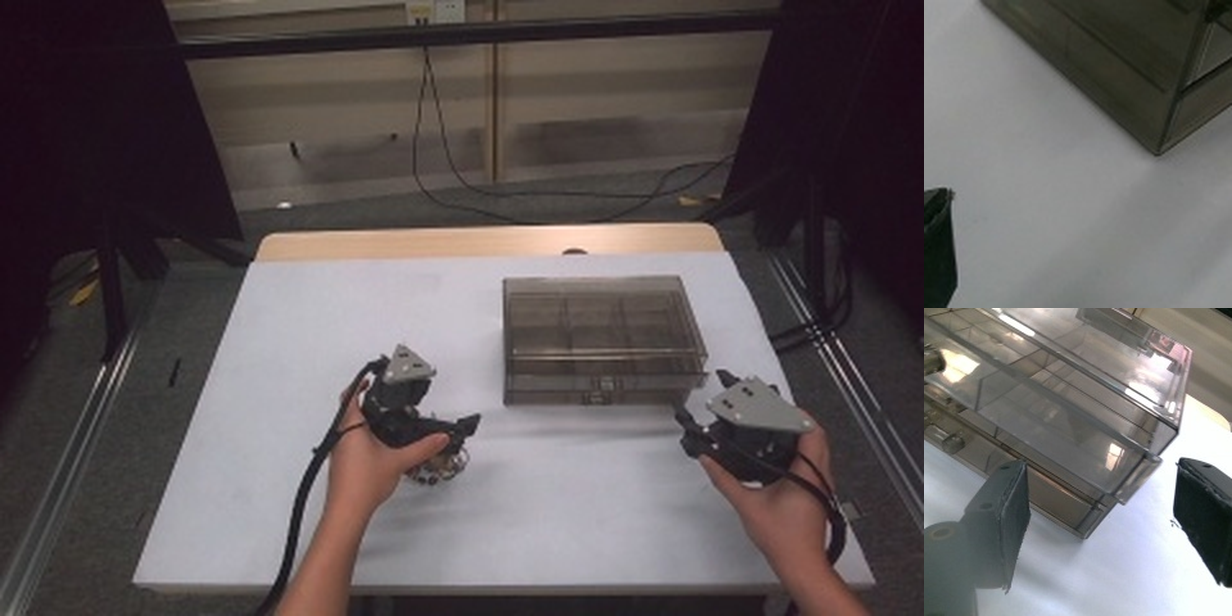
Distance between the spot at pixel 1005,42 and the spot at pixel 1058,190 please
A) 35.9 cm
B) 17.8 cm
C) 8.8 cm
D) 4.4 cm
C
How far back from the lens is the spot at pixel 1163,281?
A) 16.1 cm
B) 7.4 cm
C) 35.1 cm
A
Is the spot at pixel 1195,237 at less than 30 cm from the camera?
A) No
B) Yes
B
distance from the spot at pixel 1163,281 to the spot at pixel 1133,45?
A) 17.6 cm
B) 8.5 cm
B
What's the z-distance of the spot at pixel 1005,42 from the camera?
A) 22.9 cm
B) 11.6 cm
A
How far into the scene is the spot at pixel 1058,190, counting from the camera?
A) 8.7 cm
B) 4.2 cm
C) 18.1 cm
D) 37.6 cm
C
Find the distance between the spot at pixel 958,85 and the camera.
A) 4.8 cm
B) 10.0 cm
C) 21.1 cm
C
